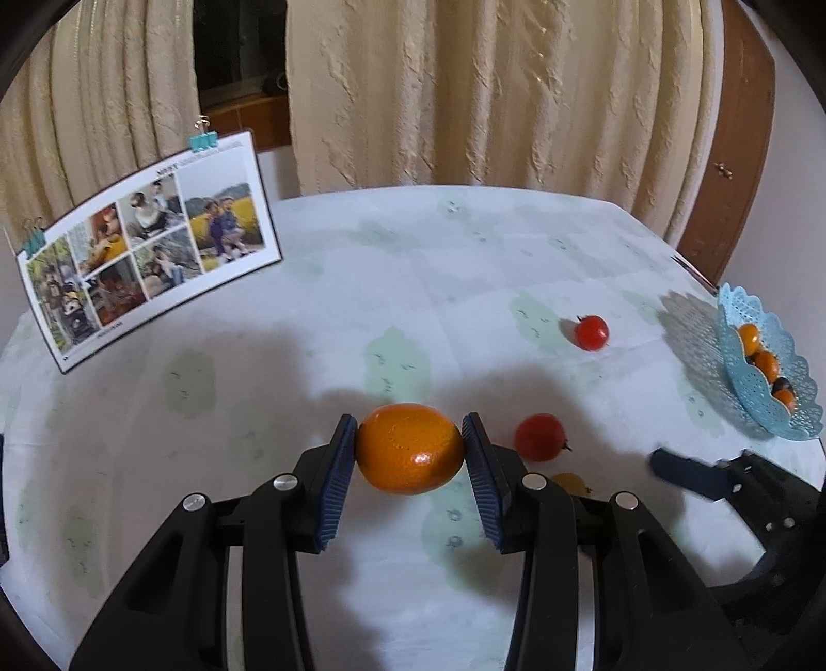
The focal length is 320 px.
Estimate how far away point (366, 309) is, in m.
0.248
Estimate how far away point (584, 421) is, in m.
0.179
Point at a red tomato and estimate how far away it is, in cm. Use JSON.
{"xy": [540, 438], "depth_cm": 15.0}
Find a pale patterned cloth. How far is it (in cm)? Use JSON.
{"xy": [443, 297], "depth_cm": 26.0}
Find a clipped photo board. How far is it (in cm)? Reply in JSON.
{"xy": [187, 224], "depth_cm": 22.8}
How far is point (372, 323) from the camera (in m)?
0.237
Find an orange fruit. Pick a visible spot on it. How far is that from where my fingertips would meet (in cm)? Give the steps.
Where the fingertips would meet: pixel (409, 423), depth ≈ 13.1 cm
Orange fruit: pixel (408, 448), depth ≈ 10.3 cm
Forward = object depth - fingertip depth = 10.3 - 13.1 = -2.8 cm
Right of the fingertips ≈ 0.0 cm
Down from the fingertips ≈ 0.1 cm
Total distance = √(forward² + right² + down²) = √((-2.8)² + 0.0² + 0.1²) = 2.8 cm
